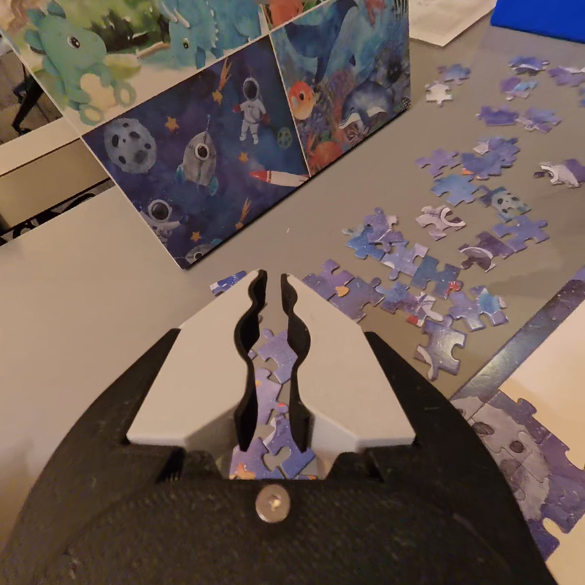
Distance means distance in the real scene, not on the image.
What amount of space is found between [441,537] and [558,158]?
358 millimetres

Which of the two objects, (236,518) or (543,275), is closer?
(236,518)

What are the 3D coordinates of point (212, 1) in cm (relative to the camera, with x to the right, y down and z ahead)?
(-5.1, -18.2, 19.0)

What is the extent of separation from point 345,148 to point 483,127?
141 millimetres

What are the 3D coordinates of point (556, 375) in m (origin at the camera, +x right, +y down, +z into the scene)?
(0.165, 0.053, 0.190)

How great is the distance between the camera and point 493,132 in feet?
1.00

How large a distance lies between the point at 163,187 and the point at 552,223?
305 mm

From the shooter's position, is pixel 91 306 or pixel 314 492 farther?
pixel 91 306

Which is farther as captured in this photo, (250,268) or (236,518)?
(250,268)

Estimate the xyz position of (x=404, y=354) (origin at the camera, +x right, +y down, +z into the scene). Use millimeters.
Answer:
(75, 43, 202)

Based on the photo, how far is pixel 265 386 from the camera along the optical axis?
19.6cm

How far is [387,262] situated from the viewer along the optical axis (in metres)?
0.24

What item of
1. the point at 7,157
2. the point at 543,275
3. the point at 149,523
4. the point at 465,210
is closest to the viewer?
the point at 149,523

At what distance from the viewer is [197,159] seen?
0.715 ft

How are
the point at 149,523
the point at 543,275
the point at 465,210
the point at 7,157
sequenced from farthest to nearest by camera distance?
the point at 7,157 → the point at 465,210 → the point at 543,275 → the point at 149,523

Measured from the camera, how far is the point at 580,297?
0.705 feet

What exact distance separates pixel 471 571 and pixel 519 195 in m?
0.31

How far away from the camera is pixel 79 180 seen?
1.037 feet

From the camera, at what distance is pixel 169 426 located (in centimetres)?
6.4

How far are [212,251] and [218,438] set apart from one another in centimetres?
21.1

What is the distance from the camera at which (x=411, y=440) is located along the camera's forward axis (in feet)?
0.21

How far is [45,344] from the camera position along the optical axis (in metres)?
0.22

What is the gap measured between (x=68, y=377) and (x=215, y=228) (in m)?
0.16
